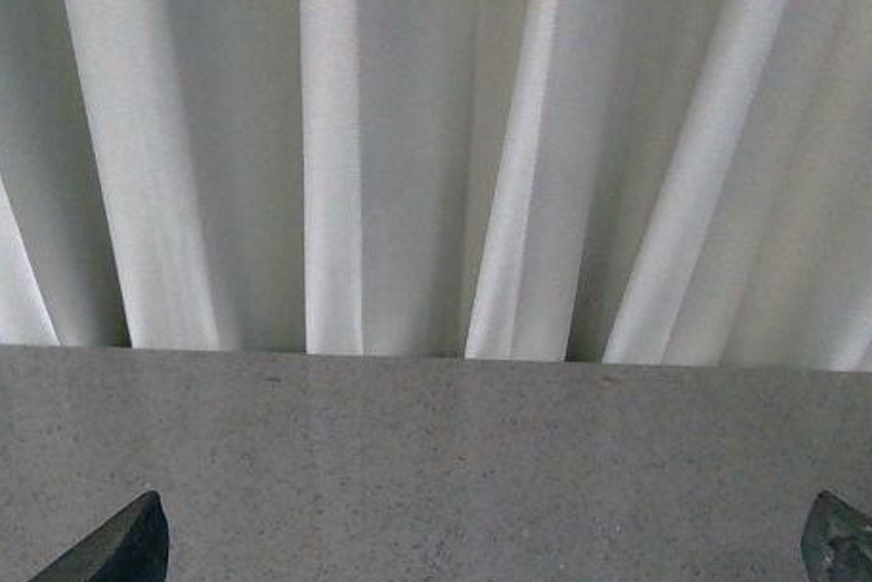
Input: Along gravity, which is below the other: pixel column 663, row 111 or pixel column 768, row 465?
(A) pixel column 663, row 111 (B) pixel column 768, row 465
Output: (B) pixel column 768, row 465
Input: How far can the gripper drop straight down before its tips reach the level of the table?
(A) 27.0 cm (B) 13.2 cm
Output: (A) 27.0 cm
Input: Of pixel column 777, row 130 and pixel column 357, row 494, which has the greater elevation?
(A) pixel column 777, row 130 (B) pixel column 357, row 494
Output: (A) pixel column 777, row 130
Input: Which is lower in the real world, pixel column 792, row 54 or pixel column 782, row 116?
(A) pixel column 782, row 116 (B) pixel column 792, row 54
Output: (A) pixel column 782, row 116
